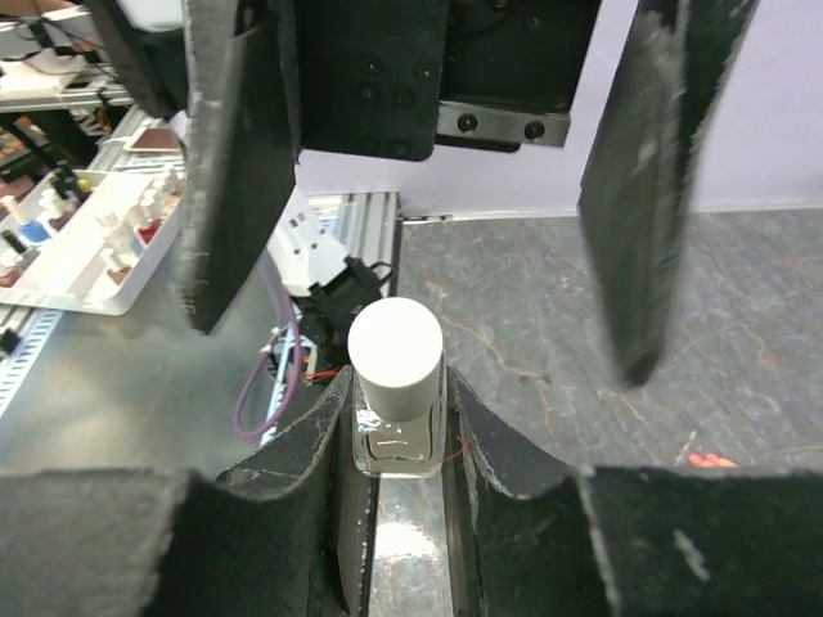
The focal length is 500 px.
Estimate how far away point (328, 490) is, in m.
0.103
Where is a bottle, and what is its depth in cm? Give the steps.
Pixel: (118, 270)
Edges: (100, 253), (123, 276)
Size in the image = √((123 − 100)² + (276 − 253)²) = 33 px
Actual size ≈ 4.3 cm
Distance = focal length × actual size ÷ size in the image = 500 × 4.3 ÷ 33 = 65.2 cm
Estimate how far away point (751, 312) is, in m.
0.614
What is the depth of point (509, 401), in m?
0.567
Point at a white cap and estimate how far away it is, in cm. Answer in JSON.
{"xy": [395, 334], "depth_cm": 8.5}
